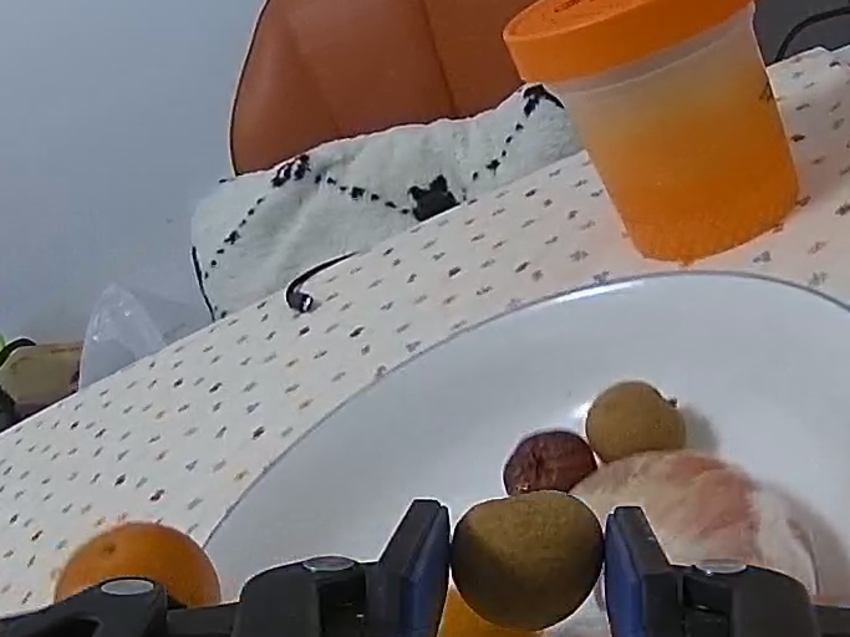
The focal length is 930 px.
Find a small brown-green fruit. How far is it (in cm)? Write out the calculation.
Position in the image: (527, 557)
Opposite edges: (527, 494), (527, 631)
Span in the image = 631 - 494 = 137 px
True span ~ 2.1 cm
Distance from the camera = focal length * true span / span in the image = 930 * 2.1 / 137 = 14.3 cm
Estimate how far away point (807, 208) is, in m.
0.36
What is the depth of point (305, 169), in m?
0.90
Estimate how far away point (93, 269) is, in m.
1.83
